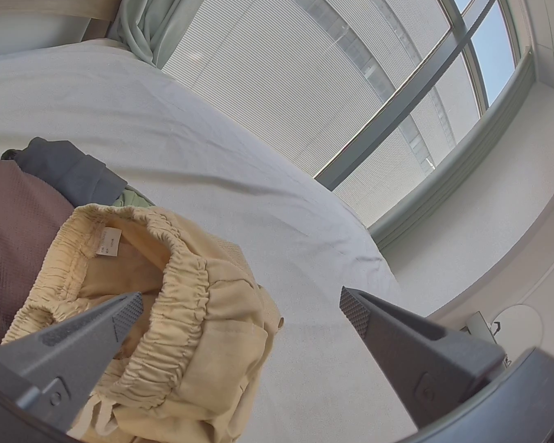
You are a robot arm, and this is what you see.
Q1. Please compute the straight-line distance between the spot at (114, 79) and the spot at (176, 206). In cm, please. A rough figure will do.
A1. About 48cm

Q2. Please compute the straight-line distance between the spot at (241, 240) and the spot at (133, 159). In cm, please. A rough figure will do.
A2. About 26cm

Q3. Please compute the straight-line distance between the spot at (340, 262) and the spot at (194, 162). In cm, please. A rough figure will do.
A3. About 57cm

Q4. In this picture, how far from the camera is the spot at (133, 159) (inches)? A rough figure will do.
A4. About 12in

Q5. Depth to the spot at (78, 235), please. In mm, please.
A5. About 143mm

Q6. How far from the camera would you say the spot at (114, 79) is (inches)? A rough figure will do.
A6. About 16in

